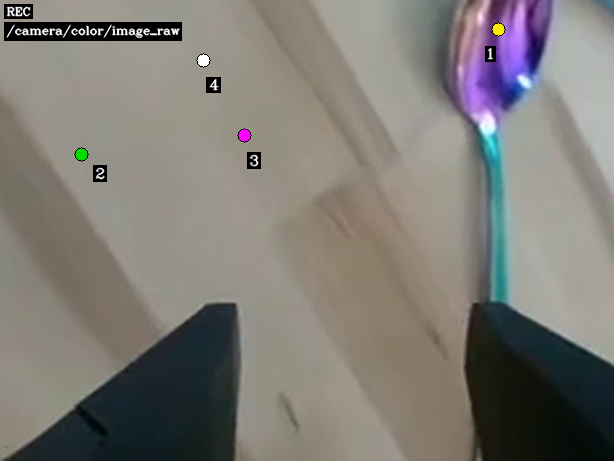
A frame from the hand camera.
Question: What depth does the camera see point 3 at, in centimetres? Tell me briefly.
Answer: The camera depth at point 3 is 26.7 cm.

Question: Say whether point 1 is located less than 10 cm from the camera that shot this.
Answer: Nope

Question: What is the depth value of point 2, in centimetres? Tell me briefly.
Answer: Along the camera's viewing axis, point 2 is 24.3 cm out.

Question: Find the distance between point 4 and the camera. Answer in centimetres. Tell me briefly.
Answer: In camera coordinates, point 4 has a depth of 26.0 cm.

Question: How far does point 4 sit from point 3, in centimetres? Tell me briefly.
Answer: The estimated distance from point 4 to point 3 is 2.7 cm.

